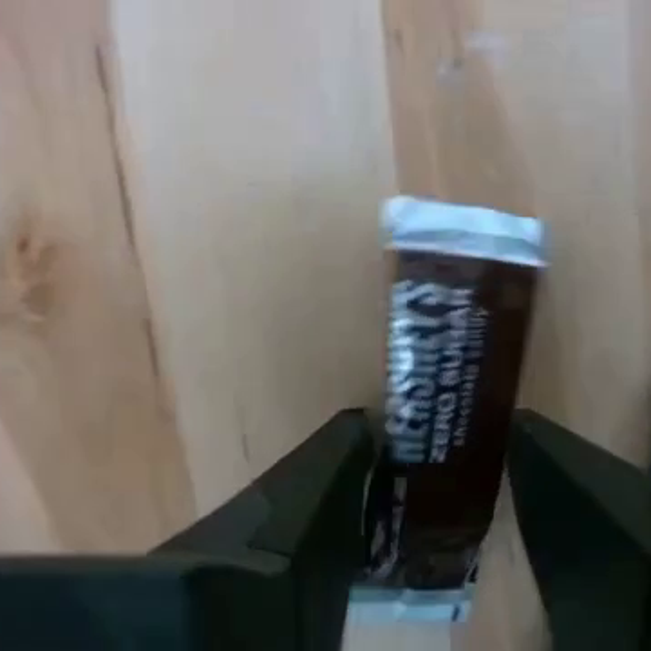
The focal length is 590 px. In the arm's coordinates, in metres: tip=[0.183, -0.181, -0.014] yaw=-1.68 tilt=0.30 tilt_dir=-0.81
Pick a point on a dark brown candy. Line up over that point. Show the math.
Dark brown candy: pixel (445, 425)
Going straight down, the gripper lands at: (437, 433)
Error right in the picture: about -0.004 m
Error up in the picture: about 0.008 m
Picture right, in the arm's axes = (cos(yaw), sin(yaw)) = (cos(-1.68), sin(-1.68)) = (-0.109, -0.994)
Picture up, in the arm's axes = (-sin(yaw), cos(yaw)) = (0.994, -0.109)
Move = error right * picture right + error up * picture up = -0.004 * (-0.109, -0.994) + 0.008 * (0.994, -0.109) = (0.008, 0.003) m
Goal = tip + move = (0.183, -0.181) + (0.008, 0.003) = (0.191, -0.178) m
Length of the move = sqrt(0.008^2 + 0.003^2) = 0.009 m
Lined up before the move (within 0.02 m)? 0.009 < 0.02, so yes
